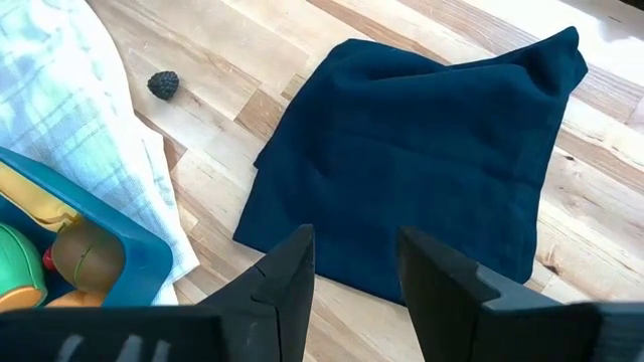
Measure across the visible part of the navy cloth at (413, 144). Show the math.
Actual size ≈ 21.7 cm
Edge pixels: (286, 110), (544, 181)
Apparent size = √((544 - 286)² + (181 - 110)²) = 268 px
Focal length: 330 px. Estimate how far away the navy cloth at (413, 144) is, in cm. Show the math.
Depth = focal length · actual size / apparent size = 330 · 21.7 / 268 = 26.7 cm
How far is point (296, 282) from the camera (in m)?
0.073
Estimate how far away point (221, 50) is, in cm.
31.2
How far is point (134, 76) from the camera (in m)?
0.316
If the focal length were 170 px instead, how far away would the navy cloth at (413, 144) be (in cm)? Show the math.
Depth = focal length · actual size / apparent size = 170 · 21.7 / 268 = 13.8 cm
